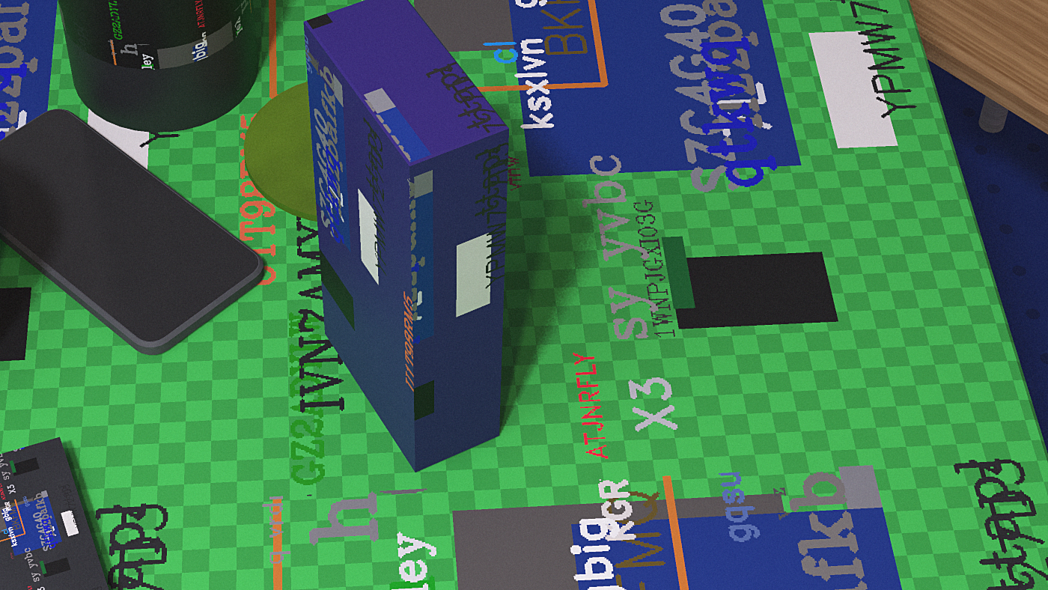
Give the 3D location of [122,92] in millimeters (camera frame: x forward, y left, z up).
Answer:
(952, 183, 92)

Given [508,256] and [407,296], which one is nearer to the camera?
[407,296]

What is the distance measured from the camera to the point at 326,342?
0.890 metres

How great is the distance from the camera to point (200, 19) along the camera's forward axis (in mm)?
927

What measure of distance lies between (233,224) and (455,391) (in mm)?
167

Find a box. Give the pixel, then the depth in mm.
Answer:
[409,224], 734 mm

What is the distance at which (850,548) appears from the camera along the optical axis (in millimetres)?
829

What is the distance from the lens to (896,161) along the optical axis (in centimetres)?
97.0

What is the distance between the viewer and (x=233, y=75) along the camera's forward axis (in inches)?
38.08

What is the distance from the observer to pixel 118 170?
3.087 feet

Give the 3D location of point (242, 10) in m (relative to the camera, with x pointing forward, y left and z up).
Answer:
(0.951, 0.128, 0.129)

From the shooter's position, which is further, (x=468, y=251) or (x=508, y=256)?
(x=508, y=256)

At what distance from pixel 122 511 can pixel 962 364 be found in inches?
14.03

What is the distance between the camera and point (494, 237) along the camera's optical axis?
0.764m

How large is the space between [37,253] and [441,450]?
0.672ft

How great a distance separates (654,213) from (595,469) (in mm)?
146

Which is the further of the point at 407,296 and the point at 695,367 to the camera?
the point at 695,367

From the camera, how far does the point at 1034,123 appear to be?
1.698 metres
